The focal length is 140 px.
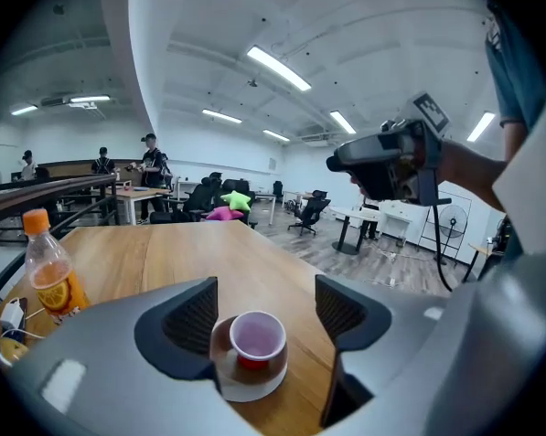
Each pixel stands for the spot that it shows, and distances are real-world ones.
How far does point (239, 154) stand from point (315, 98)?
3734 millimetres

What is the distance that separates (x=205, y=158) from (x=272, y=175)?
3367 millimetres

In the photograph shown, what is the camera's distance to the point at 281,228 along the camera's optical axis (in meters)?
3.432

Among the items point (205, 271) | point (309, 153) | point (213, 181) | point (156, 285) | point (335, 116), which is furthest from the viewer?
point (309, 153)

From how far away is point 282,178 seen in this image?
6825 mm

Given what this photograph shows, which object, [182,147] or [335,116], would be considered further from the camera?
[182,147]

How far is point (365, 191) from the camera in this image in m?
0.193

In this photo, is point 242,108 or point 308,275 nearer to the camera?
point 308,275

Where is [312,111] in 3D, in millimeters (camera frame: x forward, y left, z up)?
(3622, -1266, 3366)

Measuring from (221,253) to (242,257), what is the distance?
84 millimetres

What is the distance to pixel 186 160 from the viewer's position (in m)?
4.415

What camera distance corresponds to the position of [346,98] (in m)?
2.798

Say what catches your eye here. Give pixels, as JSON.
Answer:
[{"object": "cup", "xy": [257, 335]}]

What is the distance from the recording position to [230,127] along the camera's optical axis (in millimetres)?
4985

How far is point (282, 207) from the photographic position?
260.30 inches

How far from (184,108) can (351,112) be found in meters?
5.657

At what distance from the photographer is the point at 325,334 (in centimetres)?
23.4

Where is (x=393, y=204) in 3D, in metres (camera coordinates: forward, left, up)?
(3.358, -3.613, 0.379)
